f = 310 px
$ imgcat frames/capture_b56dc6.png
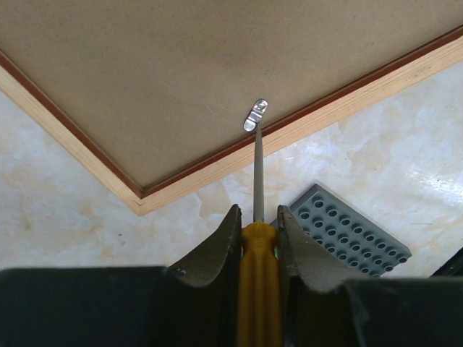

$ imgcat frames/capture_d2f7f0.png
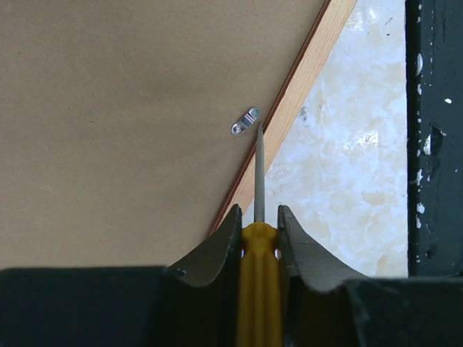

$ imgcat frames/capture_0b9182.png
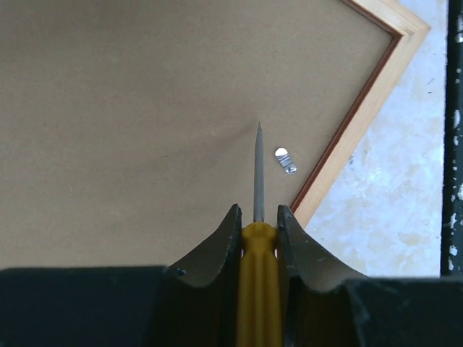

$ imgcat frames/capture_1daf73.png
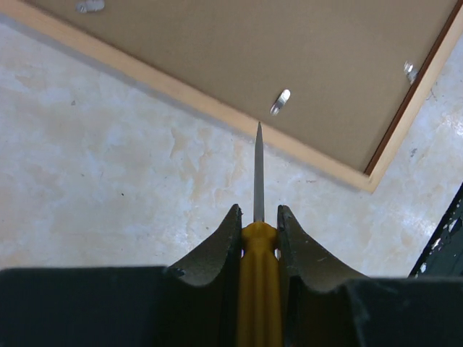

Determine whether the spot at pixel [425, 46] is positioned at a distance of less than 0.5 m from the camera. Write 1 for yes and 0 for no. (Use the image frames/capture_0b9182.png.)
1
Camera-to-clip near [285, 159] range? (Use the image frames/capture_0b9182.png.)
0.228 m
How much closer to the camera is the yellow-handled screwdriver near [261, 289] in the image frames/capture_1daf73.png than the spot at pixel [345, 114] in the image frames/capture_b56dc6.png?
0.101 m
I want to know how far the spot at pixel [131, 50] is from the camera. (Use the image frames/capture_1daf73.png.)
0.267 m
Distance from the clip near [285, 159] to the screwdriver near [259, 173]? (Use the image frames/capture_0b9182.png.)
0.058 m
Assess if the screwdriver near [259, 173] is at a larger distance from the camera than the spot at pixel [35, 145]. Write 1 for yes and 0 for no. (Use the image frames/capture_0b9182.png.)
0
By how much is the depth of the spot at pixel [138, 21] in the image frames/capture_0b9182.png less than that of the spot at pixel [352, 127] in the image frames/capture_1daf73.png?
0.102 m
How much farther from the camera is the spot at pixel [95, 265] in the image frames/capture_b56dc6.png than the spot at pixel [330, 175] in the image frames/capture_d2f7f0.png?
0.081 m
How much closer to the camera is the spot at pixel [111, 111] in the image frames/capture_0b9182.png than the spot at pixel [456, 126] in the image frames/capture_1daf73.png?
0.101 m
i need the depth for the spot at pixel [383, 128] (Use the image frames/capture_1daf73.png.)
0.302 m
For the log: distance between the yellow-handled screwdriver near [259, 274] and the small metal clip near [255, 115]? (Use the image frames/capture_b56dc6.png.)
0.130 m
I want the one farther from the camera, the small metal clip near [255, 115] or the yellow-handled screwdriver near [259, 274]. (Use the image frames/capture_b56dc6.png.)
The small metal clip
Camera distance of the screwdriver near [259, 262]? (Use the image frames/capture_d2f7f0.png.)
0.101 m
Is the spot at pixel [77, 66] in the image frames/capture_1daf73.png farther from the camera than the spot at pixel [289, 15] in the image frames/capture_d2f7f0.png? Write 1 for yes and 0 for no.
1
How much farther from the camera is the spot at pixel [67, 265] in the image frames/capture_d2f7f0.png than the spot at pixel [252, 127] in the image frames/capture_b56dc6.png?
0.043 m
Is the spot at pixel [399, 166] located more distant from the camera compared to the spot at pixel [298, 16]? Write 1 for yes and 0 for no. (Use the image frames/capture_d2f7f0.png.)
1
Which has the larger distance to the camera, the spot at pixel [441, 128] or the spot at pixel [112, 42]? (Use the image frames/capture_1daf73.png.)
The spot at pixel [441, 128]
